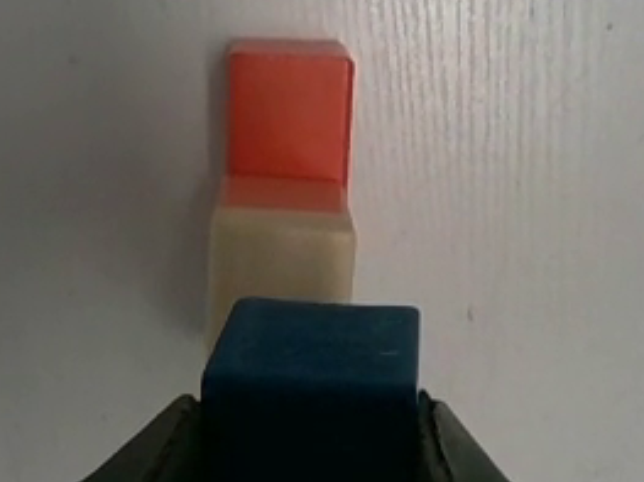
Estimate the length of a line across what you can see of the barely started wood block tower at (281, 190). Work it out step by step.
Real size ≈ 3.0 cm
Edges: (224, 190), (346, 190)
Apparent size = 346 - 224 = 122 px
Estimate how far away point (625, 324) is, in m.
0.295
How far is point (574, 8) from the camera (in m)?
0.256
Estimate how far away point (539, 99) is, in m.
0.265
